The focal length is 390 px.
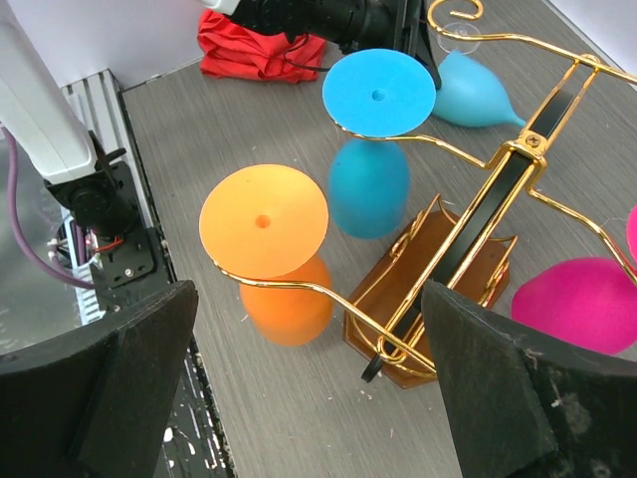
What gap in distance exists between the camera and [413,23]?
44.1 cm

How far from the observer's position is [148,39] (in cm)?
67.5

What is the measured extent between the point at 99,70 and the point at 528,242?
2.458 ft

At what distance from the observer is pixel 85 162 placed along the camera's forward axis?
1.371 feet

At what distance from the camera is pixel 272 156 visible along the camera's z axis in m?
0.585

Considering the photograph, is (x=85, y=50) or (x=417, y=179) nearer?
(x=417, y=179)

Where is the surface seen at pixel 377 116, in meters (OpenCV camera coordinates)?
(0.043, -0.084, 0.258)

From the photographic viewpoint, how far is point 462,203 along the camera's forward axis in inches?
20.54

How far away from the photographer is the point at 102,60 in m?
0.676

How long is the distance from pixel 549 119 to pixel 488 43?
1.544 ft

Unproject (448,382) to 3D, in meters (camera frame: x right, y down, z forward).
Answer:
(0.042, 0.044, 0.122)

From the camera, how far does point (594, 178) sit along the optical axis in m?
0.512

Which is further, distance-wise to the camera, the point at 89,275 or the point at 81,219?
the point at 89,275

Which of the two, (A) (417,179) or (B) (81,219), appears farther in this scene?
(A) (417,179)

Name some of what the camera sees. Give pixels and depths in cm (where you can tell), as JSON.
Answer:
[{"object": "blue glass", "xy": [368, 183]}, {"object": "rack", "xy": [518, 151], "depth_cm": 21.8}, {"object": "pink glass", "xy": [582, 304]}, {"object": "orange glass", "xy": [267, 240]}]

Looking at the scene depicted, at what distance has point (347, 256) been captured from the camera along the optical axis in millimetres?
512

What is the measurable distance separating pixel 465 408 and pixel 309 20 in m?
0.394

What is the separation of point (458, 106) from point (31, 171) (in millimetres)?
663
